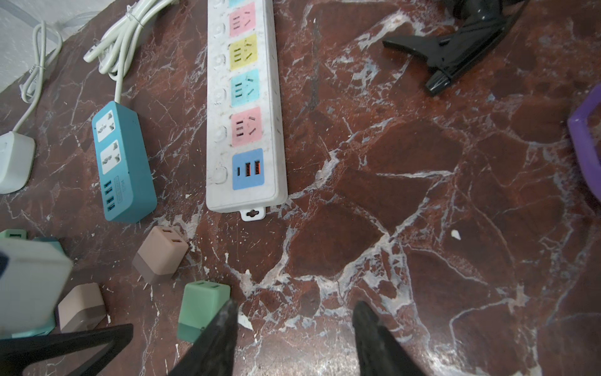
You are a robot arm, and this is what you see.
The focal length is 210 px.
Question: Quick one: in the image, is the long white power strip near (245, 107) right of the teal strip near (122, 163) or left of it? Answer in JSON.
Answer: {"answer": "right"}

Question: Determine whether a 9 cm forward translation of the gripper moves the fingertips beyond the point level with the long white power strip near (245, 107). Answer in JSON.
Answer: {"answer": false}

